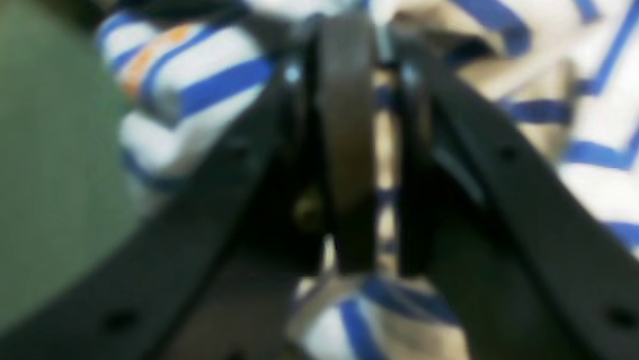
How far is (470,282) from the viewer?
84 mm

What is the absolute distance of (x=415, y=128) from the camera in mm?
91

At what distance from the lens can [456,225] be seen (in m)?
0.086

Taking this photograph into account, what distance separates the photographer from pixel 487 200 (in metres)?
0.076

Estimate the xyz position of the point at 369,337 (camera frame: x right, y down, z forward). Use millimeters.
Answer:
(13, 37, 154)

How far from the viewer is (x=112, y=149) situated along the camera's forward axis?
7.42 inches

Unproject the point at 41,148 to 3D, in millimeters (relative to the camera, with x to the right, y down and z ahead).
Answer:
(-81, -10, 190)

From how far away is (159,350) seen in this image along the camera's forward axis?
0.193 ft

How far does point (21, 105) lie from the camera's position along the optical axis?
192 mm

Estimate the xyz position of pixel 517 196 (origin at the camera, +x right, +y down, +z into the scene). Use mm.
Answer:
(24, 2, 74)

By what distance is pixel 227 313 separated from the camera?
0.073 m

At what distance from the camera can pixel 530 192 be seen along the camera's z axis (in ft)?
0.246
